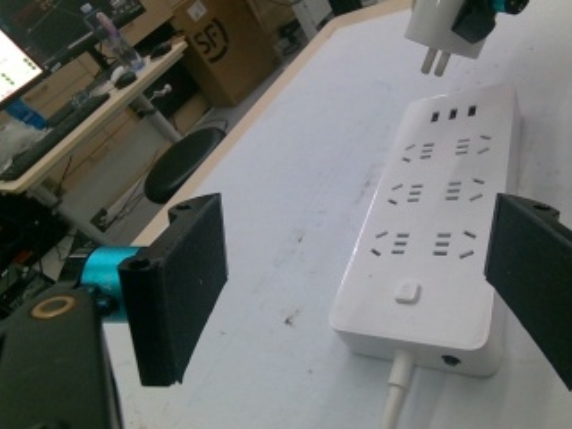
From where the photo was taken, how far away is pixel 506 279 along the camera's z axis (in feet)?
0.315

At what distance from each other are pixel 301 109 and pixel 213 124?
2159mm

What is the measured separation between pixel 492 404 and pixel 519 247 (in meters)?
0.125

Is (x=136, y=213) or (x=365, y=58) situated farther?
(x=136, y=213)

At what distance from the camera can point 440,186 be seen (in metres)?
0.243

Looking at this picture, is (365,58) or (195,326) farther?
(365,58)

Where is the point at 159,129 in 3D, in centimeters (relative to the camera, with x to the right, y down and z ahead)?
(-57.8, -39.4, 185.8)

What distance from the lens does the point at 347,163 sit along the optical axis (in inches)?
14.38

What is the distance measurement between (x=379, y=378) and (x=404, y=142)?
17.3cm

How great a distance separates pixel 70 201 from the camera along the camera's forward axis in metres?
1.733

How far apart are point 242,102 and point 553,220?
8.660ft

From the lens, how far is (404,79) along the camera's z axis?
1.371 feet

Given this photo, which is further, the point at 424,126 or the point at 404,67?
the point at 404,67

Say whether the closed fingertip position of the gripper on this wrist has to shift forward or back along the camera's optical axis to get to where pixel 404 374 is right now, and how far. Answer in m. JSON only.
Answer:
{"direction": "forward", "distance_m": 0.078}

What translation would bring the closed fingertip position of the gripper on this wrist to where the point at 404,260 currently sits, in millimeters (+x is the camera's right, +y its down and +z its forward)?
(49, 19, 107)

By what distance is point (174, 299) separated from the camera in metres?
0.079

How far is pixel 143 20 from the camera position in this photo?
2374mm

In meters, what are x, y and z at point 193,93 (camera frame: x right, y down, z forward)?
(-0.614, -0.815, 2.685)

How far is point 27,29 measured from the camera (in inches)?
56.85

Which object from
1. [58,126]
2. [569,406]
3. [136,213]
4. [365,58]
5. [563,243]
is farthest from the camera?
[136,213]

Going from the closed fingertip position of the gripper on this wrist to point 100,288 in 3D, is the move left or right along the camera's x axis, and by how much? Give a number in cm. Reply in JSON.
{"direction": "left", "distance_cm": 5.7}

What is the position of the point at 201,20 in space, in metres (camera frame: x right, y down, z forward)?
(-0.496, -1.147, 2.339)

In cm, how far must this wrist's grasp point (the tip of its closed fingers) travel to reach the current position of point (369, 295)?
11.4

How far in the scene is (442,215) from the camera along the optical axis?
0.745ft

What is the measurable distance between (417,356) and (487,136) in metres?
0.155

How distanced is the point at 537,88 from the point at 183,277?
33.6 centimetres

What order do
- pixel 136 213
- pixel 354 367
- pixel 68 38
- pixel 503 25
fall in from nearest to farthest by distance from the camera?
pixel 354 367 < pixel 503 25 < pixel 68 38 < pixel 136 213
